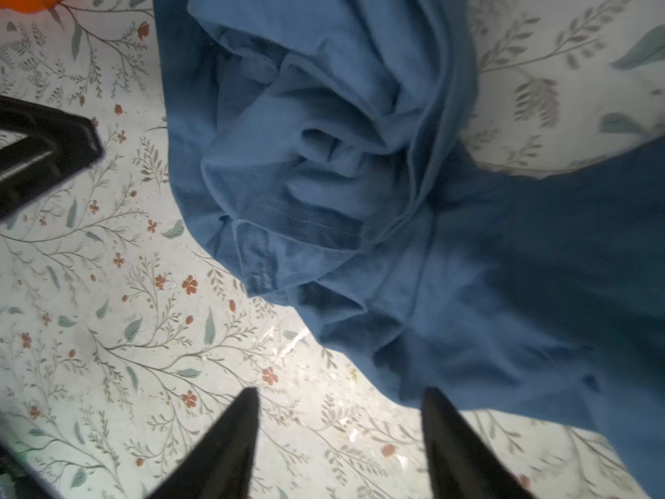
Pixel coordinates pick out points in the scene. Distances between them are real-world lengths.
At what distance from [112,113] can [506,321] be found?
381 millimetres

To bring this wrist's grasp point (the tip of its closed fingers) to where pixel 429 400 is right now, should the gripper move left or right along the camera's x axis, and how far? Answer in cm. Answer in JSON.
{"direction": "right", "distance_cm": 2.8}

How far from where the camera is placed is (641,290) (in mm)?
145

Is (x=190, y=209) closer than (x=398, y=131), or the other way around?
(x=398, y=131)

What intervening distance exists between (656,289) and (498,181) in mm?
97

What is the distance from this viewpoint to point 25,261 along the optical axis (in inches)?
13.46

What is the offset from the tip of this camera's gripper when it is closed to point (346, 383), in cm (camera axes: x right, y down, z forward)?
(0.8, 4.4, 11.3)

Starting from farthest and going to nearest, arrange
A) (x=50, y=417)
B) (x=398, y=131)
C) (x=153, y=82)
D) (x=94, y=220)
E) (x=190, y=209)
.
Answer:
(x=50, y=417), (x=94, y=220), (x=153, y=82), (x=190, y=209), (x=398, y=131)

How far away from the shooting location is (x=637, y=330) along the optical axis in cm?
14.0

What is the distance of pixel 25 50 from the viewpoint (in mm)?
334

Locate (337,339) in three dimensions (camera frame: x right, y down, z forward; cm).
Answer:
(0.4, 5.3, 18.0)

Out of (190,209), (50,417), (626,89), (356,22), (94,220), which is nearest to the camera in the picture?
(356,22)

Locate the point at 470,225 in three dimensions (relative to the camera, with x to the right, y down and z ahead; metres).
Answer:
(0.085, -0.014, 0.170)

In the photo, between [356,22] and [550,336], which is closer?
[356,22]

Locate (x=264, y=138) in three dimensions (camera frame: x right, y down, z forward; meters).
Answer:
(-0.033, -0.050, 0.135)

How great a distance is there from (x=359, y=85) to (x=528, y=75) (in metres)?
0.124

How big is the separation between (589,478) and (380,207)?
7.46 inches

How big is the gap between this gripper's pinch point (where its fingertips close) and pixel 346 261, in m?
0.091

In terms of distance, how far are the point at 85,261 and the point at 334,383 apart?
28.9 cm

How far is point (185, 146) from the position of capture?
22.9 centimetres

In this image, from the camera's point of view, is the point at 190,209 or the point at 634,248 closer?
the point at 634,248

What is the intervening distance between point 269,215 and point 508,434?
0.192 metres

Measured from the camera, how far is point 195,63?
204mm

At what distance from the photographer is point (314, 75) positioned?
0.397ft

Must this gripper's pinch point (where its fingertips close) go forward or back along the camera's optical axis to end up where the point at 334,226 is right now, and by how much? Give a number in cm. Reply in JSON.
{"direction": "forward", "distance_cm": 6.3}

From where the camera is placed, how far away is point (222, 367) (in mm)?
247

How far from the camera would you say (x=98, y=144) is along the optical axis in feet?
0.386
